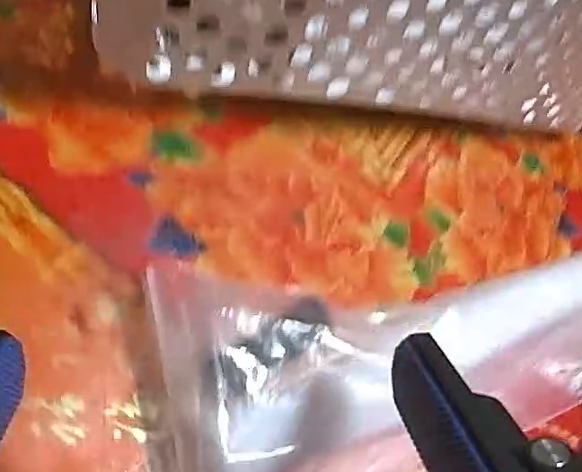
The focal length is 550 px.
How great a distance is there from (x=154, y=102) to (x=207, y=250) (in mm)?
64

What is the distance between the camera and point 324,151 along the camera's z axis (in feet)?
0.712

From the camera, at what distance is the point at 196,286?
0.529 feet

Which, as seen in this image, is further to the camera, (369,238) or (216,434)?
(369,238)

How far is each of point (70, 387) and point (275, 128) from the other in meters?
0.125

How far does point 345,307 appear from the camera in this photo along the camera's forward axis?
0.183m

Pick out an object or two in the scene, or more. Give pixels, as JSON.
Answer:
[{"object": "clear bag", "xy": [366, 376]}]

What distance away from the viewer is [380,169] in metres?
0.224

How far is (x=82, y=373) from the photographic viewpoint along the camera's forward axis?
0.459 ft

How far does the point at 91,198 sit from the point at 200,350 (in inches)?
2.45

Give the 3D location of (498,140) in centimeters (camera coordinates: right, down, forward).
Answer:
(10.9, -4.7, 27.0)

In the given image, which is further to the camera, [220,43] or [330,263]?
[330,263]

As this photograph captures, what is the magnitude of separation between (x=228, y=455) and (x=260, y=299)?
0.046 meters

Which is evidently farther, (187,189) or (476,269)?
(476,269)

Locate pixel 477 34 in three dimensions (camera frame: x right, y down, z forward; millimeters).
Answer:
(71, -72, 186)

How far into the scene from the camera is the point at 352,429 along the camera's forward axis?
6.04 inches

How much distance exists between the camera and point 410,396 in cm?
10.9

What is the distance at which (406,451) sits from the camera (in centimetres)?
16.1
